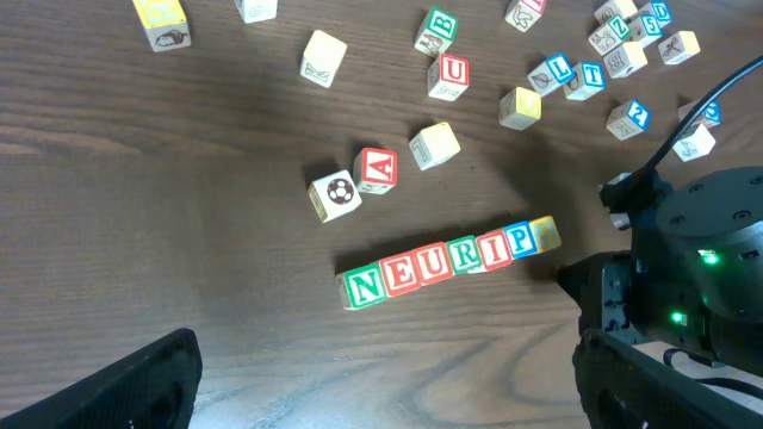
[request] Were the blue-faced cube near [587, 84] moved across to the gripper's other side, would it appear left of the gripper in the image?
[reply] yes
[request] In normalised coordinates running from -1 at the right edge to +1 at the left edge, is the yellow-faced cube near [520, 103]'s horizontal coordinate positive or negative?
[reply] negative
